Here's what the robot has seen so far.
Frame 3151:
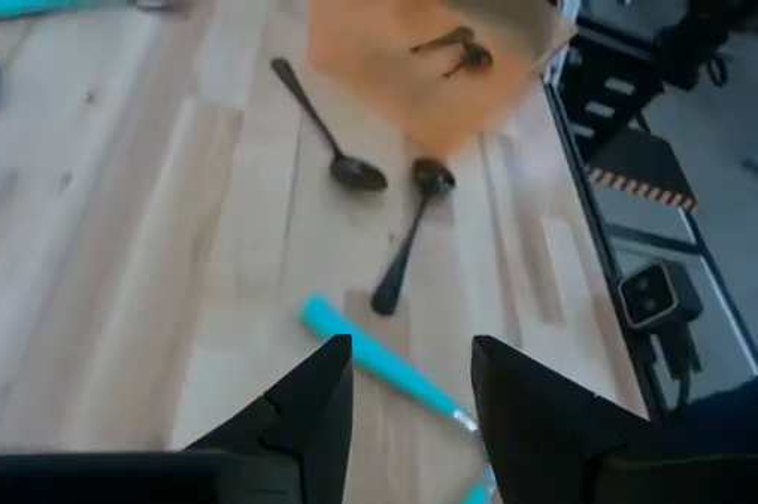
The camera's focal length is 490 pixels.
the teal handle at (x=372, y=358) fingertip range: 18.0 cm
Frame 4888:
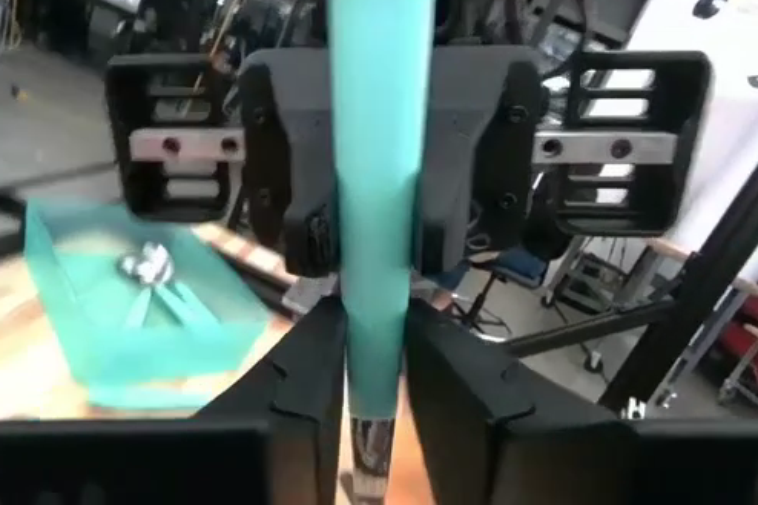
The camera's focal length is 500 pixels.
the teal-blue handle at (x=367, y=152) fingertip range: 4.3 cm
